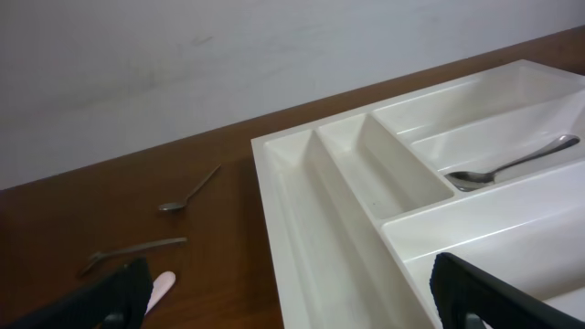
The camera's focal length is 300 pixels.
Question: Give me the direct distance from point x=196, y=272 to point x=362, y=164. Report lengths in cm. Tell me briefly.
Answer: 24.9 cm or so.

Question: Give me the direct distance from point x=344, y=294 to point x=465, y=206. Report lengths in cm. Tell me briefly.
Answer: 13.4 cm or so.

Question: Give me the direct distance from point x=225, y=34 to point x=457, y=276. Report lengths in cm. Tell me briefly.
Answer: 54.7 cm or so.

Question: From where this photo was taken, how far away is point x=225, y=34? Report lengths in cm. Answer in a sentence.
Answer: Point x=225, y=34 sits about 53.0 cm away.

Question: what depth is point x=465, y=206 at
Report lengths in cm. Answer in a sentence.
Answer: The camera is 26.4 cm from point x=465, y=206.

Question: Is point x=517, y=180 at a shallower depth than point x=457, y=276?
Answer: no

